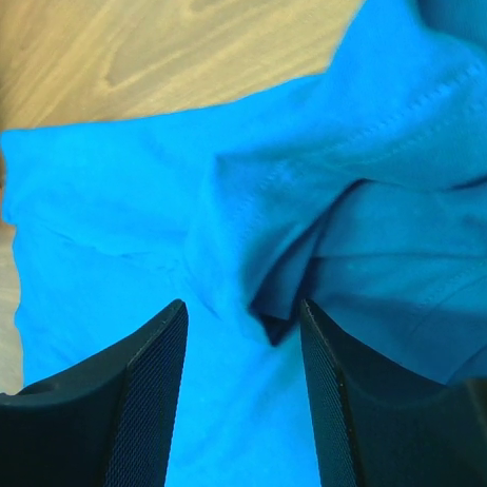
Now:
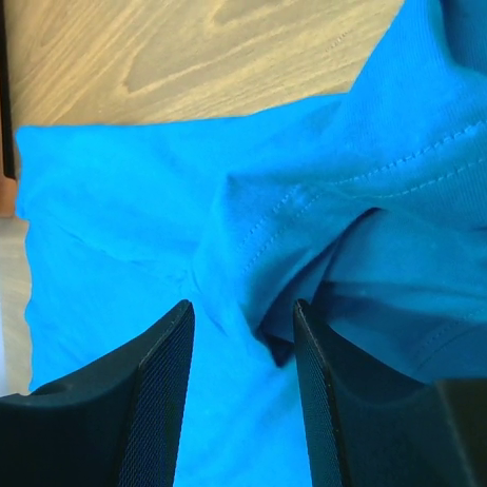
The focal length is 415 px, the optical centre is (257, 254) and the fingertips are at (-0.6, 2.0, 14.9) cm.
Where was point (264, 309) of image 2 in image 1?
[256, 287]
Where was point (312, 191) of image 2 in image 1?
[298, 166]
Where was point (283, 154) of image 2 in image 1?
[269, 132]
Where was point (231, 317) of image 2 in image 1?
[223, 300]
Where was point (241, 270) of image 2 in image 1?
[232, 247]
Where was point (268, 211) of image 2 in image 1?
[256, 188]
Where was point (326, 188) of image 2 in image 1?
[311, 160]
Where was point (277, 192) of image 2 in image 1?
[265, 169]
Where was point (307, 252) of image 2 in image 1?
[295, 226]
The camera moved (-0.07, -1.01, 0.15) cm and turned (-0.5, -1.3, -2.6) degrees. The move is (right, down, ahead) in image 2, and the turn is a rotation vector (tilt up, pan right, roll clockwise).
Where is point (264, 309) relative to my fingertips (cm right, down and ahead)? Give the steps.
In image 1: (256, 287)
Lens distortion: small
Corrected for the turn = (256, 287) rotated by (0.5, 1.3, 2.6) degrees = (264, 283)
Parallax in y = 283 - 309 = -26 px
Pixels from centre = 283 - 254 = 29 px
Depth = (focal length × move down - pixels from centre × move ahead) / parallax = (415 × (-1.01) - 29 × 0.15) / (-26) = (-419.15 - 4.35) / (-26) = -423.5 / (-26) = 16.3 cm
Right of the camera = (x - centre x) × depth / focal length = (264 - 257) × 16.3 / 415 = 0.3 cm
Down from the camera = (y - centre y) × depth / focal length = (309 - 254) × 16.3 / 415 = 2.2 cm
From the fingertips = (right, down, depth) - fingertips = (0.3, 2.2, 16.3) - (-0.6, 2.0, 14.9) = (0.9, 0.2, 1.4) cm
Is that point where the fingertips would close? maybe
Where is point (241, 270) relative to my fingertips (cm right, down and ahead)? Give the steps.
In image 1: (232, 247)
Lens distortion: small
Corrected for the turn = (232, 247) rotated by (0.5, 1.3, 2.6) degrees = (242, 242)
Parallax in y = 242 - 270 = -28 px
Pixels from centre = 242 - 254 = -12 px
Depth = (focal length × move down - pixels from centre × move ahead) / parallax = (415 × (-1.01) - (-12) × 0.15) / (-28) = (-419.15 - (-1.8)) / (-28) = -417.35 / (-28) = 14.9 cm
Right of the camera = (x - centre x) × depth / focal length = (241 - 257) × 14.9 / 415 = -0.6 cm
Down from the camera = (y - centre y) × depth / focal length = (270 - 254) × 14.9 / 415 = 0.6 cm
From the fingertips = (right, down, depth) - fingertips = (-0.6, 0.6, 14.9) - (-0.6, 2.0, 14.9) = (0.0, -1.4, 0.0) cm
Is that point where the fingertips would close? maybe
